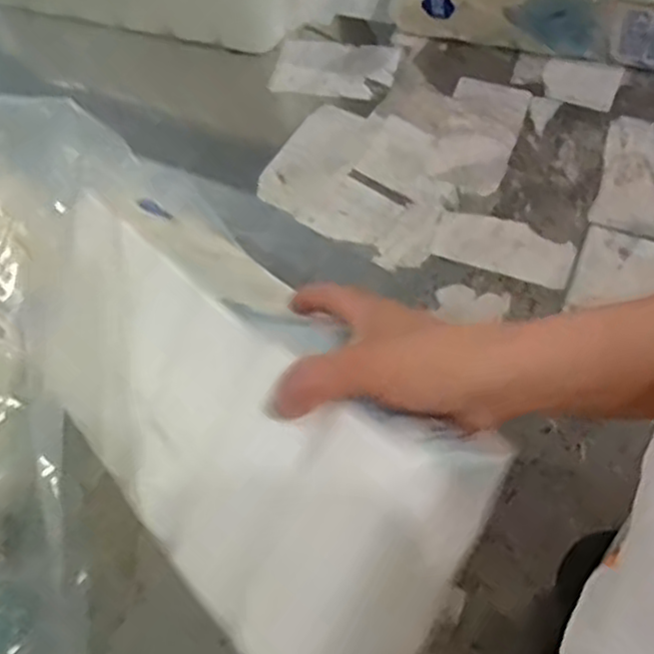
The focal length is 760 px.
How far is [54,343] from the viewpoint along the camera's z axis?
0.559 metres

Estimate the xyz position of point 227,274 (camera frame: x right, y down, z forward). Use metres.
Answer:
(-0.062, -0.035, 0.498)

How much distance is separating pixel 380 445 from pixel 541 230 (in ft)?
1.269

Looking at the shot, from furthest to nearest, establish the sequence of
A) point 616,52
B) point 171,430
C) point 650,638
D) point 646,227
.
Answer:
point 616,52 > point 646,227 > point 171,430 > point 650,638

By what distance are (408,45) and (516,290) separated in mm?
335

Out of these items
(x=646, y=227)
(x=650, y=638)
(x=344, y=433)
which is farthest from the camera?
(x=646, y=227)

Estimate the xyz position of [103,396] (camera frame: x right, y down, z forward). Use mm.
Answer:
(-135, 40, 500)

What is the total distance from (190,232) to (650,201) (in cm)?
40.4

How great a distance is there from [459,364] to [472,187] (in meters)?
0.378

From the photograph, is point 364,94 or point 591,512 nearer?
point 591,512

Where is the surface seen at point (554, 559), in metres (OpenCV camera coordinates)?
(0.158, 0.158, 0.540)

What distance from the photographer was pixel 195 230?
1.923ft

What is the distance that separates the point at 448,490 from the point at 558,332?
8.9 cm

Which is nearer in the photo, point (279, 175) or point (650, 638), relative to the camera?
point (650, 638)

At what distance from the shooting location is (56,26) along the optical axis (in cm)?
91.5

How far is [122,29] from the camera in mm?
875

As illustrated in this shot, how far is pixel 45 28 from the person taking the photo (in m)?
0.929

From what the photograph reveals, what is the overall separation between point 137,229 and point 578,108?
0.457m

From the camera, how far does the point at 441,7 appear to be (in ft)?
2.449

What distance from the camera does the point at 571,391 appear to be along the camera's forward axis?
365 millimetres

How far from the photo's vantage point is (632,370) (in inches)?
13.93

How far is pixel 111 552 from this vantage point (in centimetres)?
60.5

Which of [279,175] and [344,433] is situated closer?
[344,433]
